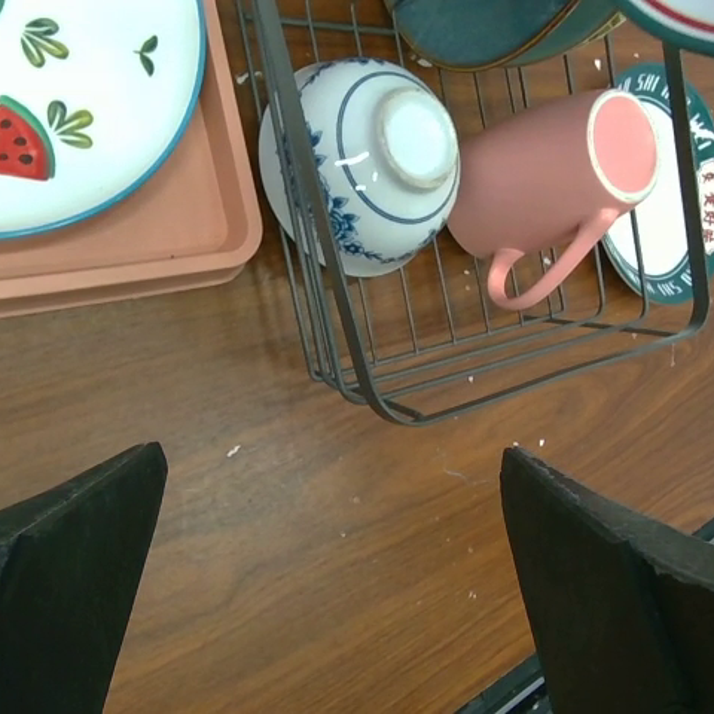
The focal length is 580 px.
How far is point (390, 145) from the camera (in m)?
0.274
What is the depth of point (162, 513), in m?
0.296
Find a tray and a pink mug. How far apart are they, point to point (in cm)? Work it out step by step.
Tray: at (189, 231), depth ~ 28.6 cm
Pink mug: at (552, 174), depth ~ 29.7 cm
Gap across the image ~ 18.6 cm
Depth gap = 29.7 - 28.6 = 1.1 cm
Distance = sqrt(gap across the image**2 + depth gap**2) = sqrt(18.6**2 + 1.1**2) = 18.6 cm
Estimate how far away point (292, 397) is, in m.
0.333
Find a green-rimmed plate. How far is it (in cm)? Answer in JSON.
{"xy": [661, 223], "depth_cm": 51.1}
